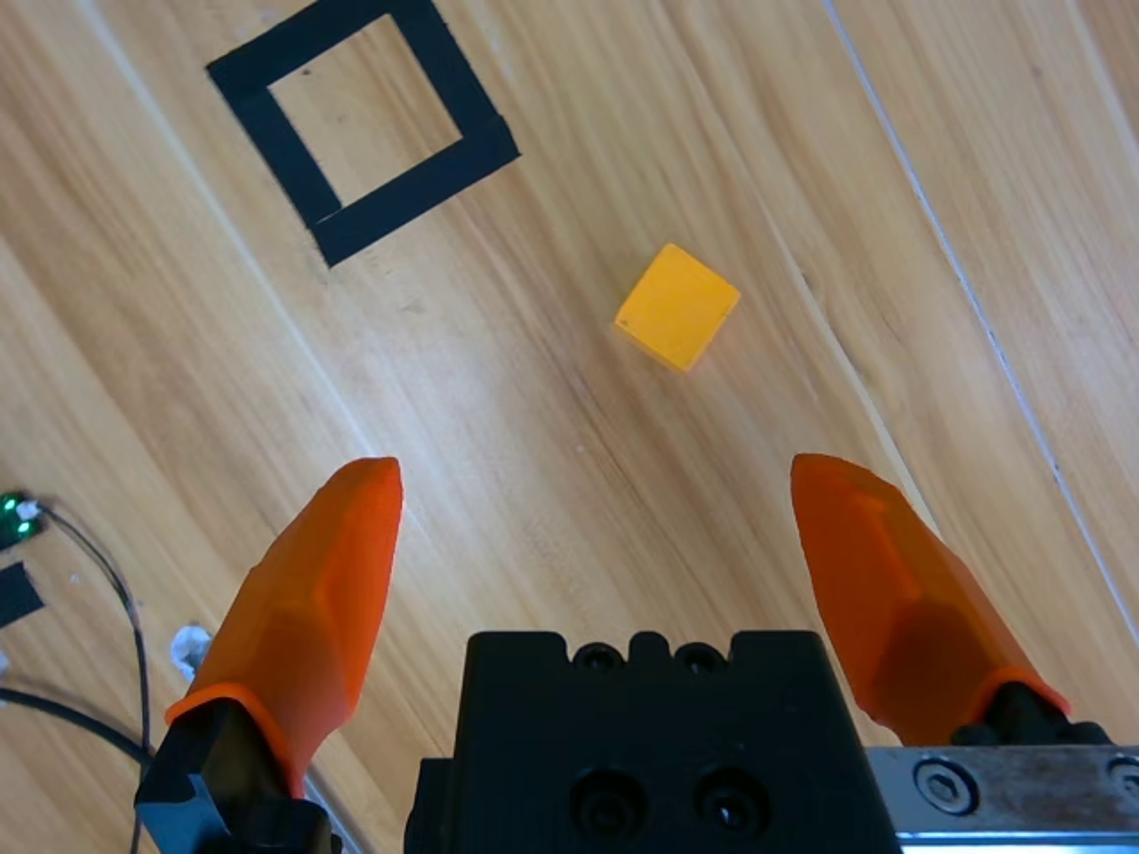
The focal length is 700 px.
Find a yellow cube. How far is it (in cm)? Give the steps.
Position in the image: (673, 312)
Endpoints: (647, 349), (704, 267)
Size in the image = √((704 − 647)² + (349 − 267)²) = 100 px
True size ≈ 4.1 cm
Distance from the camera = focal length × true size ÷ size in the image = 700 × 4.1 ÷ 100 = 28.7 cm
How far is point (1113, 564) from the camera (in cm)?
35.5
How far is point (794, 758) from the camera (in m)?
0.07
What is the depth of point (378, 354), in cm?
32.5
